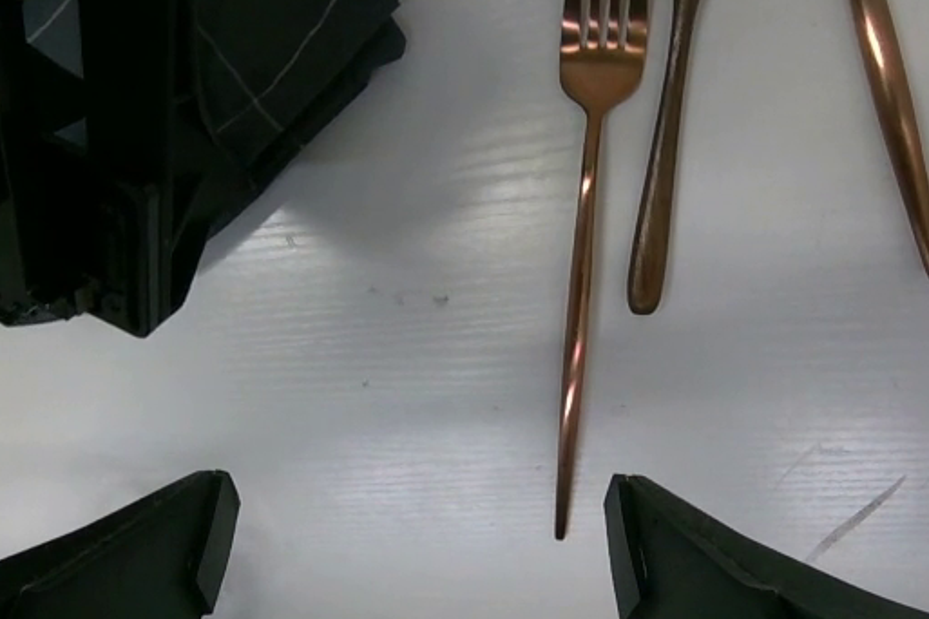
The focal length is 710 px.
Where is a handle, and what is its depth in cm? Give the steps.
Pixel: (587, 196)
Endpoints: (560, 538), (595, 111)
Size in pixels = sqrt((595 - 560)^2 + (538 - 111)^2) = 428 px
True size ≈ 15.6 cm
Distance from the camera = focal length * true size / size in pixels = 710 * 15.6 / 428 = 25.9 cm
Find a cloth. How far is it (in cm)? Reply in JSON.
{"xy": [290, 40], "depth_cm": 23.8}
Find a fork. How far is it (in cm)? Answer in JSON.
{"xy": [603, 51], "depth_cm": 22.3}
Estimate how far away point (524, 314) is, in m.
0.259
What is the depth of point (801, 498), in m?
0.250
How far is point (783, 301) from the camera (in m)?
0.233
